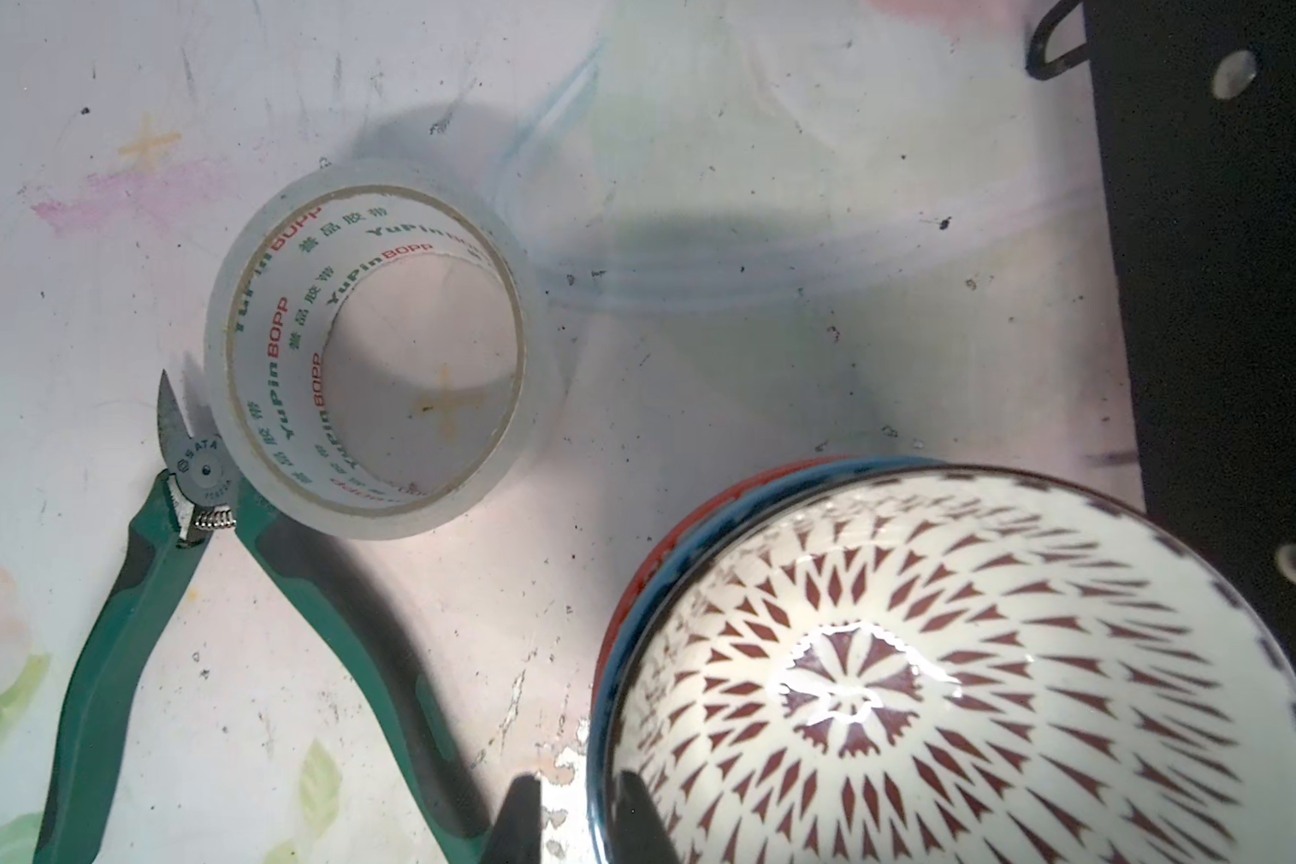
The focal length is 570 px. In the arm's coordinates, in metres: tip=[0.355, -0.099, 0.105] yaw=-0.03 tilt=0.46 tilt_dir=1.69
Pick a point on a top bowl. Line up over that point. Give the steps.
Top bowl: pixel (953, 707)
Going straight down, the gripper lands at: (587, 627)
Gap right in the image ≈ 0.090 m
Gap up in the image ≈ -0.003 m
Image right, in the arm's axes = (cos(yaw), sin(yaw)) = (cos(-0.03), sin(-0.03)) = (1.000, -0.030)
Image up, in the arm's axes = (-sin(yaw), cos(yaw)) = (0.030, 1.000)
Move = gap right × image right + gap up × image up = 0.090 × (1.000, -0.030) + (-0.003) × (0.030, 1.000) = (0.090, -0.006) m
Target = tip + move = (0.355, -0.099) + (0.090, -0.006) = (0.445, -0.105) m
Length of the move = √(0.090² + (-0.006)²) = 0.090 m
Lined up before moving (within 0.02 m)? 0.090 ≥ 0.02, so no
